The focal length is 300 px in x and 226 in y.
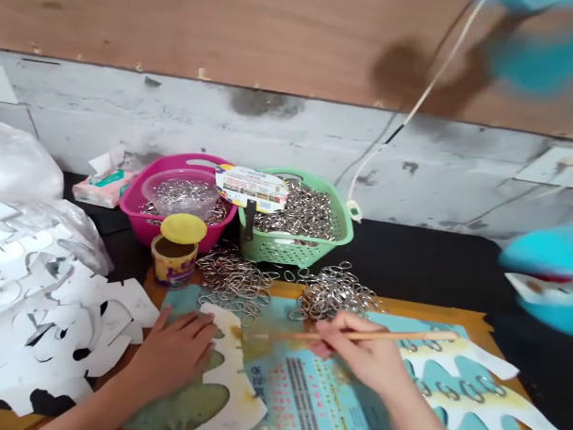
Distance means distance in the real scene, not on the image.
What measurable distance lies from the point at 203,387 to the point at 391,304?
0.365m

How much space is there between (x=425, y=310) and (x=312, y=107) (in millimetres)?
513

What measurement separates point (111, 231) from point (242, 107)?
1.304ft

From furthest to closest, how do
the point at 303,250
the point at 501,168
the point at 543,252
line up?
the point at 543,252 > the point at 501,168 > the point at 303,250

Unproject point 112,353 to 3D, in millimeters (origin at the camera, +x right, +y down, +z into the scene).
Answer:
(-226, 241, 338)

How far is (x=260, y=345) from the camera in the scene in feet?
1.368

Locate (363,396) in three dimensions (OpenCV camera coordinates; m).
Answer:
(0.098, 0.319, 0.412)

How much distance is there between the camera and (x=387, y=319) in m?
0.538

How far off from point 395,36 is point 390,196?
0.392m

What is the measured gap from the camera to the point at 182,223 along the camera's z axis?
403 mm

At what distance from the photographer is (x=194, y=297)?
44.8 centimetres

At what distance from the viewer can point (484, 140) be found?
0.622 m

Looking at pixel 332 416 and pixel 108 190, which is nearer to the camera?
pixel 332 416

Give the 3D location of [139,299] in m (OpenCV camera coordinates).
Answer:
(-0.220, 0.169, 0.400)

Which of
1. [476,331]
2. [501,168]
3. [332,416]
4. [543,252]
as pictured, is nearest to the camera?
[332,416]

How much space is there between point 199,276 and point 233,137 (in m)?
0.364

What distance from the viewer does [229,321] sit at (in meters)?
0.433

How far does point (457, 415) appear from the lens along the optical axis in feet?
1.417

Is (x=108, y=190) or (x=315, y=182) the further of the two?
(x=315, y=182)

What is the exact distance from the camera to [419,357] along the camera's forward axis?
49.2 cm

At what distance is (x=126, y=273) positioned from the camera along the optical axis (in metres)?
0.534

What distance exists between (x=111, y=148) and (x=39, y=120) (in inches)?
6.44
